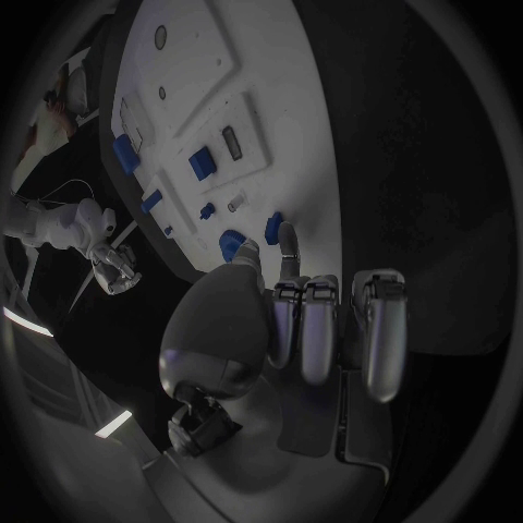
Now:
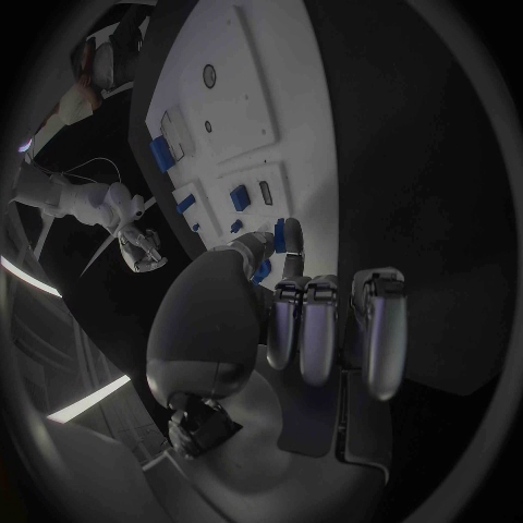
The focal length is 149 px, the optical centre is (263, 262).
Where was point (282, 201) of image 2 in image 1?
[254, 144]
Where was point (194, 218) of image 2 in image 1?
[165, 220]
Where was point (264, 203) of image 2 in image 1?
[232, 159]
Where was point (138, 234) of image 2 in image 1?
[109, 250]
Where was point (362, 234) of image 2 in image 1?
[368, 164]
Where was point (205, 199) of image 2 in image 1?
[172, 191]
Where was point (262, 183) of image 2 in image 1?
[225, 131]
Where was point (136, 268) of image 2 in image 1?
[110, 290]
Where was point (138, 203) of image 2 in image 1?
[109, 216]
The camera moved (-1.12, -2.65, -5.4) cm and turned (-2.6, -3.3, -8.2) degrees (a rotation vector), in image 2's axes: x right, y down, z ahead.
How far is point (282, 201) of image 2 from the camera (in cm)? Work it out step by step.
Match in image 1: (254, 144)
Lens distortion: too large to triangulate
Estimated depth ≈ 15.4 cm
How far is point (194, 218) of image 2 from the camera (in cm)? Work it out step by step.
Match in image 1: (165, 220)
Lens distortion: too large to triangulate
Estimated depth ≈ 33.7 cm
